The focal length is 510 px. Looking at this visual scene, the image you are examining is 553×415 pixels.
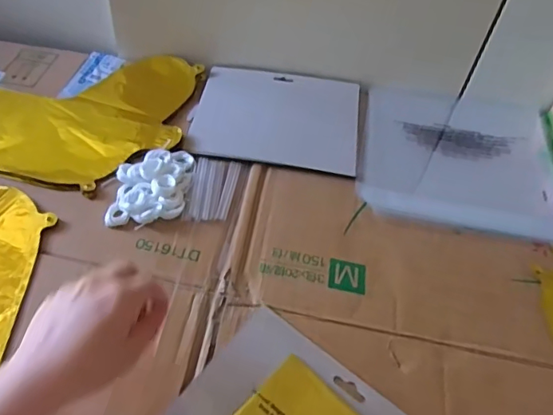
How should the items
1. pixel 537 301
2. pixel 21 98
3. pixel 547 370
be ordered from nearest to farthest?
1. pixel 547 370
2. pixel 537 301
3. pixel 21 98

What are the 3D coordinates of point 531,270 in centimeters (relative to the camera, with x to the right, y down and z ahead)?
(23.6, 5.8, 52.0)

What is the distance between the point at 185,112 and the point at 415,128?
0.913ft

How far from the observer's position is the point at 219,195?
536 mm

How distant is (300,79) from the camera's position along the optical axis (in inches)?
26.63

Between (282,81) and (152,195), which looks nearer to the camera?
(152,195)

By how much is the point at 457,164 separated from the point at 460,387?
0.259 m

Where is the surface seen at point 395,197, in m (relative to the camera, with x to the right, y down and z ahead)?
(0.121, -0.012, 0.560)

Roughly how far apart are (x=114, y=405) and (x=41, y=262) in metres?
0.157

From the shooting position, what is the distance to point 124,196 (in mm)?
509

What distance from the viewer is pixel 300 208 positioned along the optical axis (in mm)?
537

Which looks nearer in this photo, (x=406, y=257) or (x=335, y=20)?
(x=406, y=257)

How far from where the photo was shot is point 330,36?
0.712 m

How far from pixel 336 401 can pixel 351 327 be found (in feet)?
0.218

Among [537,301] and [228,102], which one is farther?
[228,102]

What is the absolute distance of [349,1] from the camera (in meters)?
0.699

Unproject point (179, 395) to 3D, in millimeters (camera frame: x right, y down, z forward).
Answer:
(-79, 148, 404)

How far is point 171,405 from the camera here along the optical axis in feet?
1.305

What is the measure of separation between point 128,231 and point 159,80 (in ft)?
0.766

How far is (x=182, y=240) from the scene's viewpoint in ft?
1.631

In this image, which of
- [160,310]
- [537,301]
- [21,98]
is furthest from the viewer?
[21,98]

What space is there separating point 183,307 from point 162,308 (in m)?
0.063

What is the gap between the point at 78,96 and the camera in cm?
61.3
